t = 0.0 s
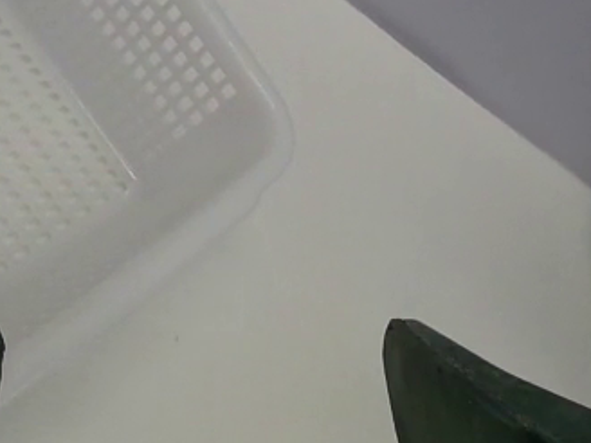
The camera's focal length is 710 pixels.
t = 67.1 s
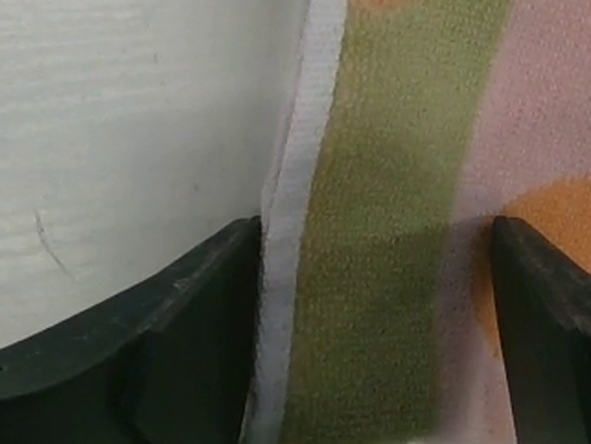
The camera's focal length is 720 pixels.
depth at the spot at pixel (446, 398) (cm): 15.2
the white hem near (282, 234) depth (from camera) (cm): 13.6
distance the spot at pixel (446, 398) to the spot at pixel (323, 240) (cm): 4.5
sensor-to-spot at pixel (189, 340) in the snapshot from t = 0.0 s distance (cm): 42.0
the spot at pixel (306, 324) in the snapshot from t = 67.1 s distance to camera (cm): 14.1
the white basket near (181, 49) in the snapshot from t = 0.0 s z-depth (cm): 39.8
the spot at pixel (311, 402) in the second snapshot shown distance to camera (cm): 14.5
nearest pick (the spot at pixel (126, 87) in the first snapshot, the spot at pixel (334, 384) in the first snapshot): spot at pixel (126, 87) in the first snapshot
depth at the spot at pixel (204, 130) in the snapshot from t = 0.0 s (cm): 40.7
